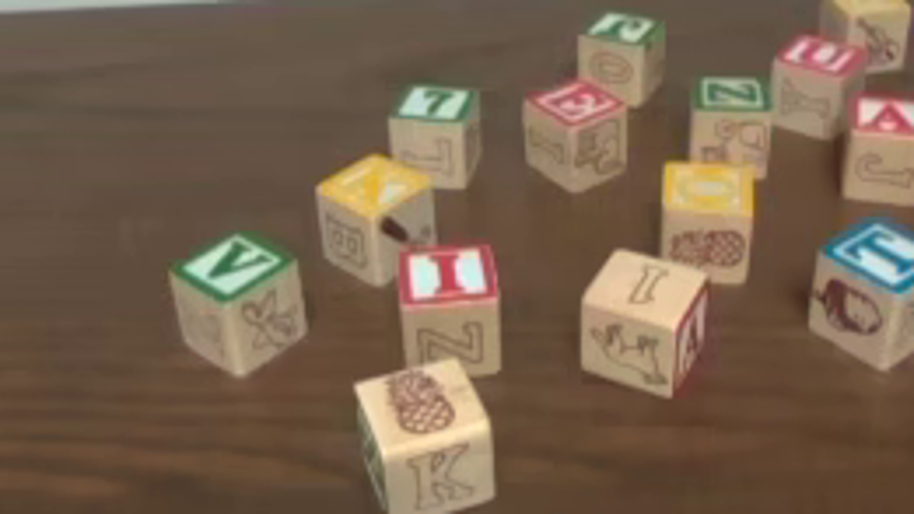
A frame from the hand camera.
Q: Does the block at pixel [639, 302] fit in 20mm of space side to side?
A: No.
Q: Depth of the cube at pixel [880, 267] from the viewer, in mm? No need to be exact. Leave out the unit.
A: 343
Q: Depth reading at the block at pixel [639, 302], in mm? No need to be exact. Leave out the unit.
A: 336
